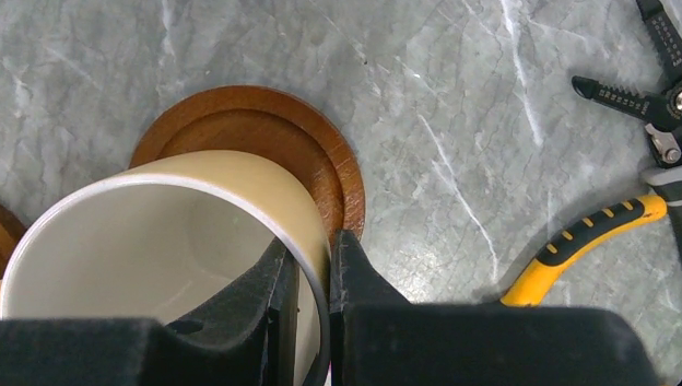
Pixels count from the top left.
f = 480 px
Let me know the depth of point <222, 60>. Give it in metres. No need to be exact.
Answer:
0.21 m
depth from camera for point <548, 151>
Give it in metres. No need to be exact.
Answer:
0.22 m
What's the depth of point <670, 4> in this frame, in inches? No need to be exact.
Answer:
8 in
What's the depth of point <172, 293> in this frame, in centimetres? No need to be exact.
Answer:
18 cm
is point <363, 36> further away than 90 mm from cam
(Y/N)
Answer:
Y
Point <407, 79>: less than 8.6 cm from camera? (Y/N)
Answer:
N
